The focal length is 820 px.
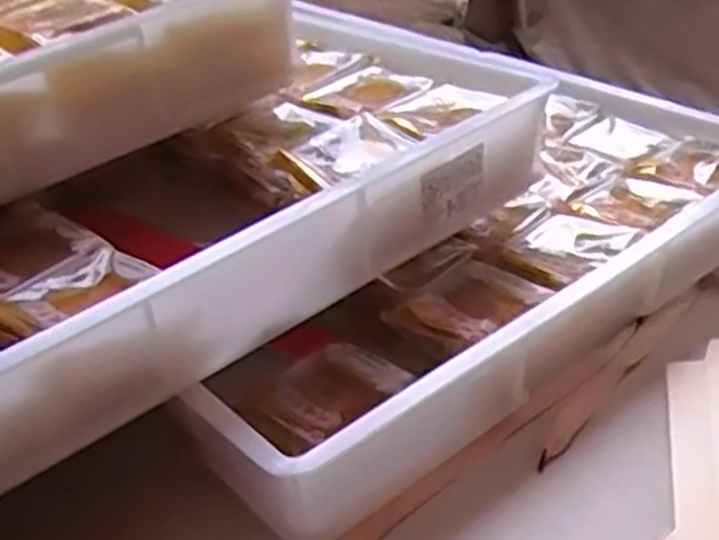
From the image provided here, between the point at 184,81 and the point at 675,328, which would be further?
the point at 675,328

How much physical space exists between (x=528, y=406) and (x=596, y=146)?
373 millimetres

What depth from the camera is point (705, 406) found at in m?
0.62

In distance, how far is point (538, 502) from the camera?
22.00 inches

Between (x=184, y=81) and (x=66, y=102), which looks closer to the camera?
(x=66, y=102)

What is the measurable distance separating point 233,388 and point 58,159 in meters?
0.22

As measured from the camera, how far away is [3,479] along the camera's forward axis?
1.564 ft

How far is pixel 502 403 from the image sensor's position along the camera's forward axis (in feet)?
2.03

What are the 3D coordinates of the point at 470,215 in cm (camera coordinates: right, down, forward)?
(9.1, -4.3, 68.5)

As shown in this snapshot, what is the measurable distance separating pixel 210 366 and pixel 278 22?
0.957 ft

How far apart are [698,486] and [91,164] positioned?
51.3cm

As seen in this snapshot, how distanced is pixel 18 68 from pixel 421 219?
0.995ft

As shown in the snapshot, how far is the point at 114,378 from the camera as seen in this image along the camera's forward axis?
19.48 inches

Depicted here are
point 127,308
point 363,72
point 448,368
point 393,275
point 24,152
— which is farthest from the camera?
point 363,72

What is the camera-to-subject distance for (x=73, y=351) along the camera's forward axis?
461mm

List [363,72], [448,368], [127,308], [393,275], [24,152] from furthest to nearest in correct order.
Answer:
[363,72] > [393,275] > [24,152] > [448,368] > [127,308]

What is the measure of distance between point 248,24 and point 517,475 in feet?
1.30

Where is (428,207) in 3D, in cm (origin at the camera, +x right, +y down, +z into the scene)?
(5.4, -4.7, 64.6)

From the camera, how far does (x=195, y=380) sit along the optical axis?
55.0 centimetres

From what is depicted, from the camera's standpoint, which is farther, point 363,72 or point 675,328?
point 363,72

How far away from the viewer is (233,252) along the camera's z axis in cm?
51.6

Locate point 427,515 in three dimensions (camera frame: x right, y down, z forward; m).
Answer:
(0.047, 0.171, 0.556)

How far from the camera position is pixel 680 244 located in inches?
27.52
